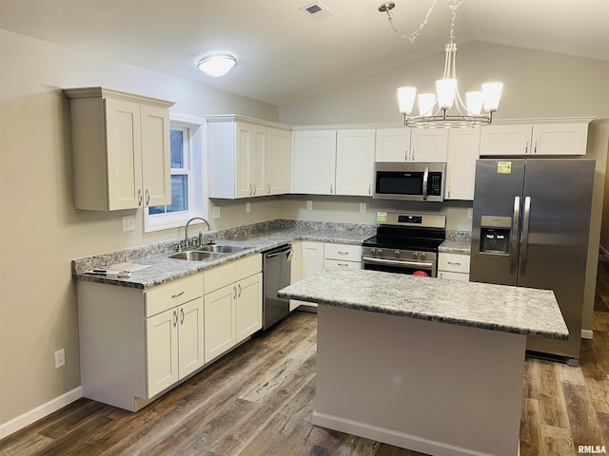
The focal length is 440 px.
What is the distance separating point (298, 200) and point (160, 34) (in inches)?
113

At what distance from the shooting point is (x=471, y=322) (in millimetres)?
2055

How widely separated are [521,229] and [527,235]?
0.21ft

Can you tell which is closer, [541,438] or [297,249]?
[541,438]

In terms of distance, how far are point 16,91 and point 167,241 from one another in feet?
5.18

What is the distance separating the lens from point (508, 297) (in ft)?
8.05

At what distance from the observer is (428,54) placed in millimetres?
4625

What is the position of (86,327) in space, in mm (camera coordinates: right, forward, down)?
(-1476, 2977, 672)

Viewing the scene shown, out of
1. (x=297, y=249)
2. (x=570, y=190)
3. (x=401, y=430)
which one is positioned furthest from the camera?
(x=297, y=249)

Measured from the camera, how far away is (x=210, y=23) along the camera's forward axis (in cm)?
297

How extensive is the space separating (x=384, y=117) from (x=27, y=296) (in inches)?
149

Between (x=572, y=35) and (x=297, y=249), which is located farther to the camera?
(x=297, y=249)

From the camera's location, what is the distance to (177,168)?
405cm

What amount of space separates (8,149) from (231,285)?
182 cm

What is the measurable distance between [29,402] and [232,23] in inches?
110

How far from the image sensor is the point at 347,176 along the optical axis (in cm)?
489

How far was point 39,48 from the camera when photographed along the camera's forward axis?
2627 mm

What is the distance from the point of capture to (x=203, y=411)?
9.54 ft

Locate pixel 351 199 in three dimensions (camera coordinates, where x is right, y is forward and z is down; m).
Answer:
(0.55, 5.19, -0.33)

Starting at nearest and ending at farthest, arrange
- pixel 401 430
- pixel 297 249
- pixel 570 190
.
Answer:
pixel 401 430 < pixel 570 190 < pixel 297 249

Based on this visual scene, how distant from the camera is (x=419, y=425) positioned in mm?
2496

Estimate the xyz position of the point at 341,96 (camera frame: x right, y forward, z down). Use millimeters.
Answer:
(421, 5059, -1514)

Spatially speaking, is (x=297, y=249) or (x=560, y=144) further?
(x=297, y=249)
